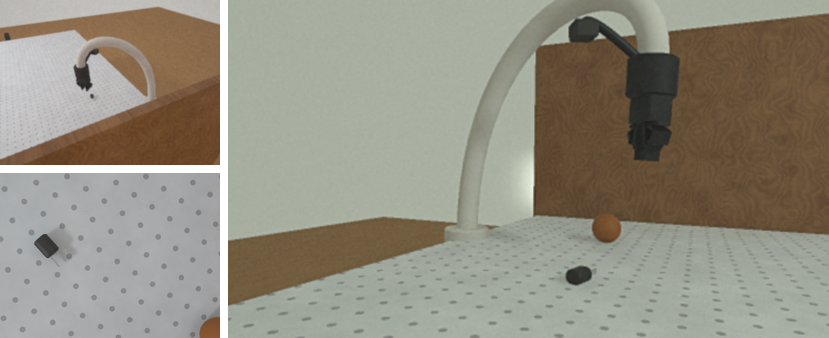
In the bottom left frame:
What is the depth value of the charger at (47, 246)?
Looks like 29.4 cm.
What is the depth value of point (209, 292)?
Looks like 34.4 cm.
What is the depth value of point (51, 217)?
Looks like 31.4 cm.
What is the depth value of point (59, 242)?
Looks like 31.5 cm.
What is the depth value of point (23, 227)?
Looks like 30.9 cm.
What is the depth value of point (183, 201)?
Looks like 34.0 cm.
